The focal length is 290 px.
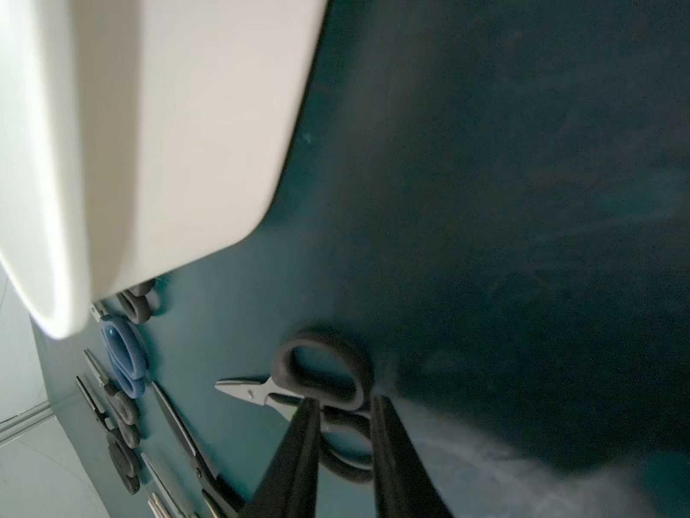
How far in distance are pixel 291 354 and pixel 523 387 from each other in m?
0.08

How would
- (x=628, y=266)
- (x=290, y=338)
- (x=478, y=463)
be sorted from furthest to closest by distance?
(x=290, y=338)
(x=478, y=463)
(x=628, y=266)

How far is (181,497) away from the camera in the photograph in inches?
9.74

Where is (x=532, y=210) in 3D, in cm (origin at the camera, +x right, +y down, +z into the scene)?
(4.3, -1.1, 6.9)

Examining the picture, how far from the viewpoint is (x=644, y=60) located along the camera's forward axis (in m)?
0.06

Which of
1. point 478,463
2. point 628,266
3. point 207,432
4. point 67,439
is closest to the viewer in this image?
point 628,266

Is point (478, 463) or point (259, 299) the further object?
point (259, 299)

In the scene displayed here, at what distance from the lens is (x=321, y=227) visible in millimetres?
102

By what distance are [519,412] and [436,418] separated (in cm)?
2.4

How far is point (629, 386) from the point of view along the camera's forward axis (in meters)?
0.07

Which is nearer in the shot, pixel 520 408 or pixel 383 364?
pixel 520 408

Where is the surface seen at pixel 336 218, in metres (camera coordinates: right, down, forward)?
(-0.003, -0.013, 0.098)

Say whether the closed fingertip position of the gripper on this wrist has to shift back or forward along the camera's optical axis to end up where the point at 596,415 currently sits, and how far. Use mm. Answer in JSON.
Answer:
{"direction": "back", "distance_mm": 24}

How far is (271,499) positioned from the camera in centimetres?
6.4

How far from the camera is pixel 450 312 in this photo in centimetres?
8.4

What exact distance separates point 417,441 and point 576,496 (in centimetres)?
4.2

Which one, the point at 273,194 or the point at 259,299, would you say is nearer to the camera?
the point at 273,194

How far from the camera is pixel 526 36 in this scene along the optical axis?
62 mm

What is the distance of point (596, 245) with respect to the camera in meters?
0.07

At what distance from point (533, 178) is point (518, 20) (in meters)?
0.03

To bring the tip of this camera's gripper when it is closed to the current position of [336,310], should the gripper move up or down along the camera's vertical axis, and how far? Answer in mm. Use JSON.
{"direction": "up", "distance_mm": 32}

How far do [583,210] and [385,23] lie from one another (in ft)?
0.21

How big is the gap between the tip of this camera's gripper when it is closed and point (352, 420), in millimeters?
19

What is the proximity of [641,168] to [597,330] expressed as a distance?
3.3cm

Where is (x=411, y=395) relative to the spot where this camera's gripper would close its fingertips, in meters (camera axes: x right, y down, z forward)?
(0.026, -0.007, 0.002)

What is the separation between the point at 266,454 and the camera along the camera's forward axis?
0.513 feet

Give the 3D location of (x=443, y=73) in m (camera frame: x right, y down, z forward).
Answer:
(0.024, -0.042, 0.072)
